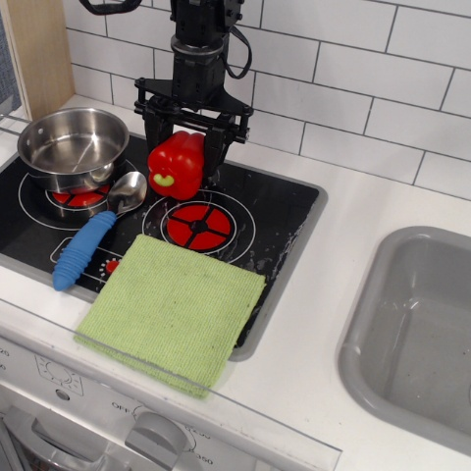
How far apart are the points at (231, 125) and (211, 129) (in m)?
0.02
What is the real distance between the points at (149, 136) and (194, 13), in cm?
11.7
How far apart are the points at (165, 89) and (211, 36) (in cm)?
6.7
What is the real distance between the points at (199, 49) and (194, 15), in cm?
2.5
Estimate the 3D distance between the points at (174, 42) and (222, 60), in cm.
4.8
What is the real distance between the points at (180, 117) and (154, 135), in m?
0.03
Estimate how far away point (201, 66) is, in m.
0.45
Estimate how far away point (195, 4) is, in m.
0.42
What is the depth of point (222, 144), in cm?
48.0
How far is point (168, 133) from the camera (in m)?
0.53
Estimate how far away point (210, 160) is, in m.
0.49
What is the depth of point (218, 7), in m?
0.43
